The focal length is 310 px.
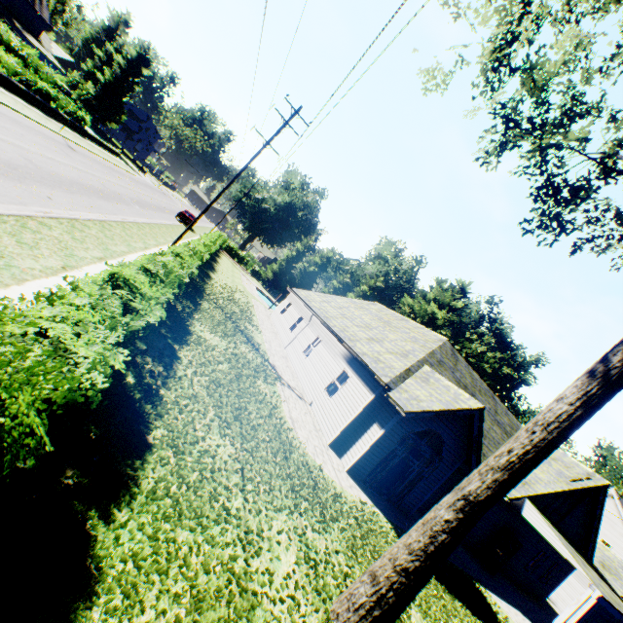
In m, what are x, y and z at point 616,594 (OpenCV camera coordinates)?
(16.09, 14.91, 16.42)

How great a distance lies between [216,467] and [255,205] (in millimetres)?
64960

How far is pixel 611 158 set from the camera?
26.0ft

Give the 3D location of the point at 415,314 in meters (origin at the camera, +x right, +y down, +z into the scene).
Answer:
(17.85, 0.59, 53.62)

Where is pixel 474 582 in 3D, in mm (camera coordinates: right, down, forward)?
(6662, 11076, 12727)

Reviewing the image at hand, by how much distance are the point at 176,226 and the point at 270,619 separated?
32134 millimetres

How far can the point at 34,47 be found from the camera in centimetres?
3916

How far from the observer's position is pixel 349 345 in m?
16.2

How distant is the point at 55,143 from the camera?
19.6 m

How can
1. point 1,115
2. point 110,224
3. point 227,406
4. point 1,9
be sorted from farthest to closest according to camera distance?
point 1,9, point 1,115, point 110,224, point 227,406

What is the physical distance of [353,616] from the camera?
5.17 meters

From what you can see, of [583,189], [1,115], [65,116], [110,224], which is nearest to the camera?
[583,189]

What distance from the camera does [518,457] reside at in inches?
200

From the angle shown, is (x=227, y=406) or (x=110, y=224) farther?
(x=110, y=224)

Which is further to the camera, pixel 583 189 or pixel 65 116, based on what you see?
pixel 65 116

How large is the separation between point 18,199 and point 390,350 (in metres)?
15.4

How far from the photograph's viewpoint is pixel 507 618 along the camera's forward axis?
1223 centimetres

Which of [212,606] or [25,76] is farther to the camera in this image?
[25,76]

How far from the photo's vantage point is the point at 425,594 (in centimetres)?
862

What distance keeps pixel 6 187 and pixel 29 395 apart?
1099 cm

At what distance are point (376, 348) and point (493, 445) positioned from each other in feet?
28.6

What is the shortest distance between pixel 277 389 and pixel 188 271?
640 cm

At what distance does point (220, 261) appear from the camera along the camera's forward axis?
120 ft
